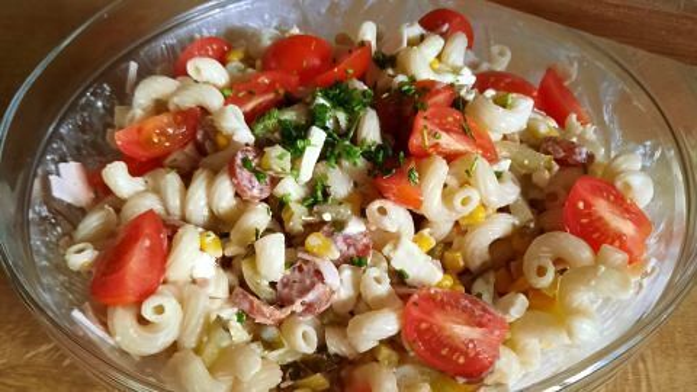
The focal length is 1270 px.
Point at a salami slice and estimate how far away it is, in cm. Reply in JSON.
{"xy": [259, 308], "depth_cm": 39.9}
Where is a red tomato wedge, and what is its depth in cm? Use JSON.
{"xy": [453, 331], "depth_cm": 38.3}
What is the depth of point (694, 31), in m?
0.521
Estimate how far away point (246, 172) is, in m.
0.416
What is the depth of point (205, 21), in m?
0.523
